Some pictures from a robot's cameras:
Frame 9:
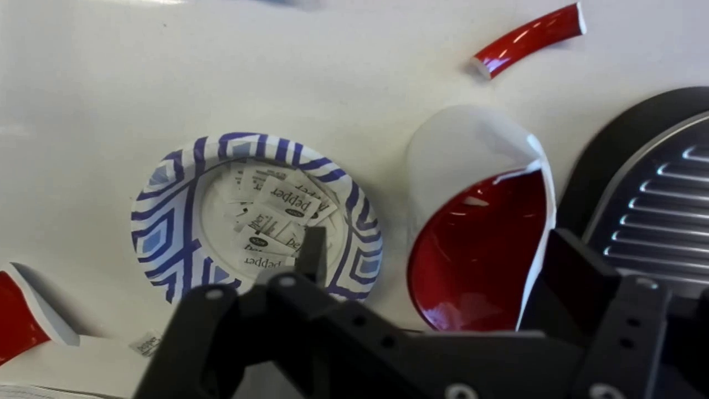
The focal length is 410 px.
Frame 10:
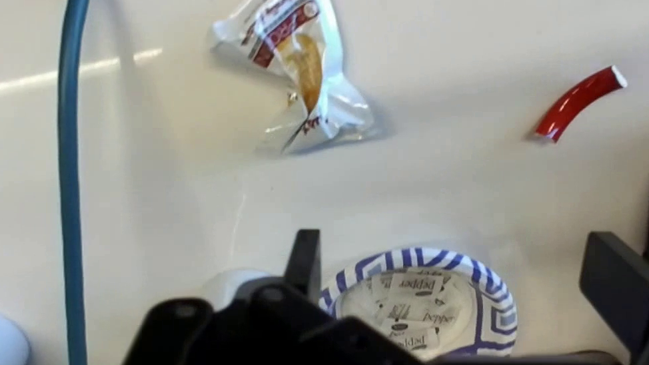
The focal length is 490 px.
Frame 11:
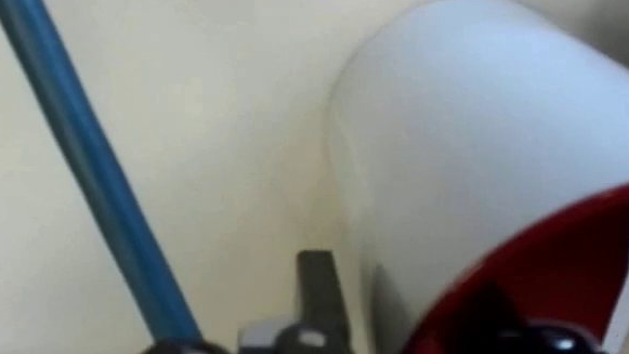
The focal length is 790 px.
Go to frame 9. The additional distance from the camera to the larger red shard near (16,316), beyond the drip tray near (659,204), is 3.3 inches.
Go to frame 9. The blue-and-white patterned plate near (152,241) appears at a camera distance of 9.6 inches.
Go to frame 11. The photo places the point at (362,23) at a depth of 8.5 inches.
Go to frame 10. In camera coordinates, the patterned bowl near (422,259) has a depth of 11.7 inches.
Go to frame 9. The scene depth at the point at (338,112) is 9.5 inches.
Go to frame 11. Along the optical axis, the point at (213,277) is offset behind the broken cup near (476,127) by 3.8 inches.
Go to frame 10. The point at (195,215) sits 12.8 inches from the camera.
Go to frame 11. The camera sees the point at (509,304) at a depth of 5.7 inches.
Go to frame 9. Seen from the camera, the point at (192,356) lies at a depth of 3.4 inches.
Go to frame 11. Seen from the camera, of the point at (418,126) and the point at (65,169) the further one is the point at (65,169).
